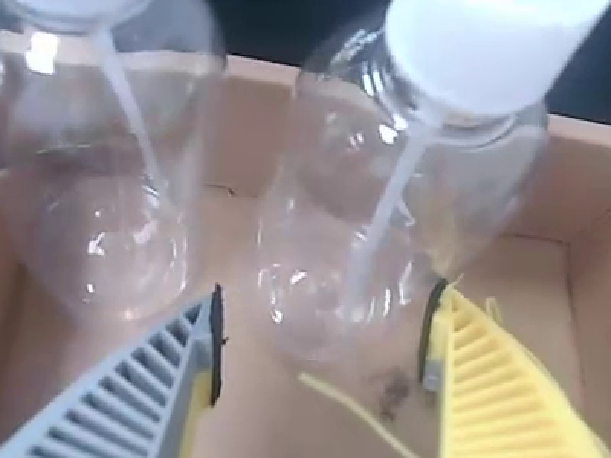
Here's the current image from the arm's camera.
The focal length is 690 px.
- what is distance of the point at (x=457, y=380) to the camera
Measure in meters. Round it.
= 0.11
- What's the length of the vector from the point at (x=518, y=361) to the point at (x=598, y=197)? Measure in meters. Round it.
= 0.09
- How far does the point at (x=274, y=147) lie from the point of view of this shot? Measure in meters. Round it.
= 0.17
- I'd like to know the distance between the point at (x=457, y=380) and the point at (x=503, y=241). Measure in meters. Round it.
= 0.11
